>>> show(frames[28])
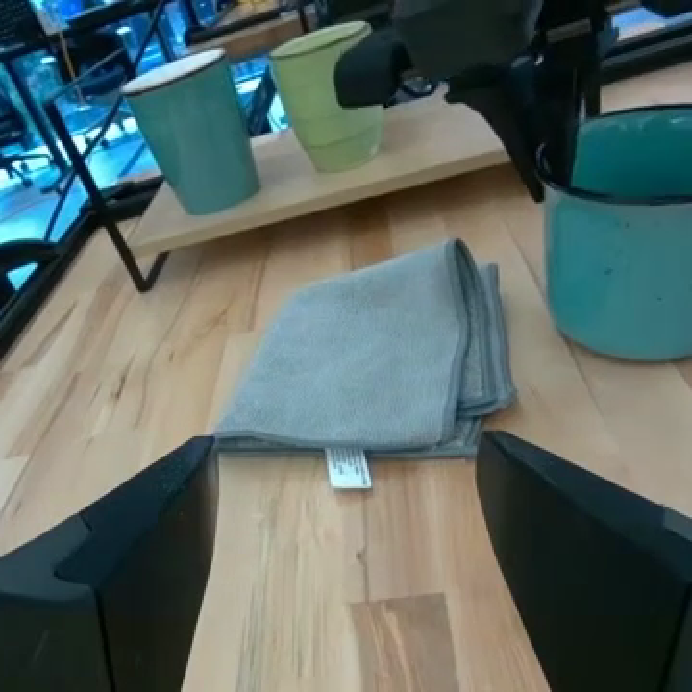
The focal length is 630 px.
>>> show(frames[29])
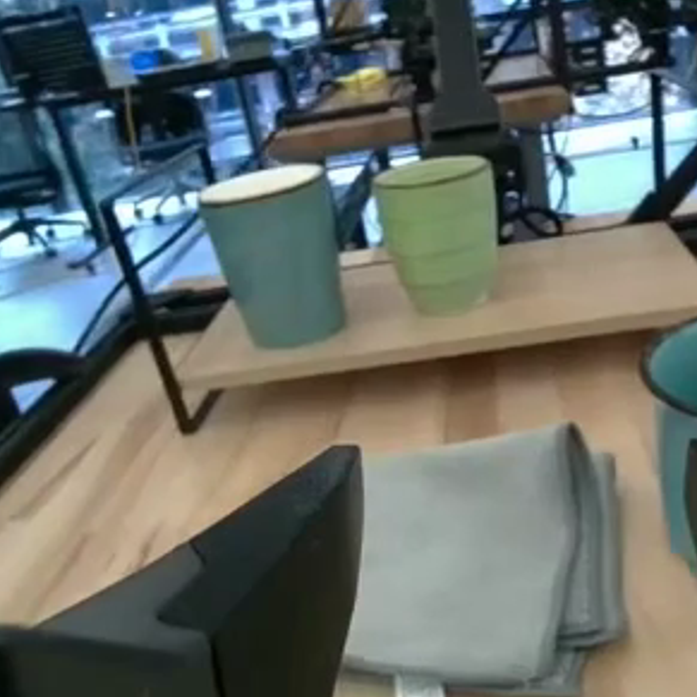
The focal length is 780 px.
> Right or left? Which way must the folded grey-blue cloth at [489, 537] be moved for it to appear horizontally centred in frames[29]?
left
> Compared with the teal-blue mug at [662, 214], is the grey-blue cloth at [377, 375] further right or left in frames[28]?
left
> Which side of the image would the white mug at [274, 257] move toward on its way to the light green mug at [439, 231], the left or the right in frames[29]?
right
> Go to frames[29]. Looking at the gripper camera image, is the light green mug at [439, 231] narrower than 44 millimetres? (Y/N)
N
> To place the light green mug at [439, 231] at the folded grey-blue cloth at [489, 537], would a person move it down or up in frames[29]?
down
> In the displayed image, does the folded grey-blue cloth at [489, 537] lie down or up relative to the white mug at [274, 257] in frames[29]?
down
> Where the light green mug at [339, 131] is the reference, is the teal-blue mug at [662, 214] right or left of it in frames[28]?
right
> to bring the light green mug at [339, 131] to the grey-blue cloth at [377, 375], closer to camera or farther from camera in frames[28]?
closer
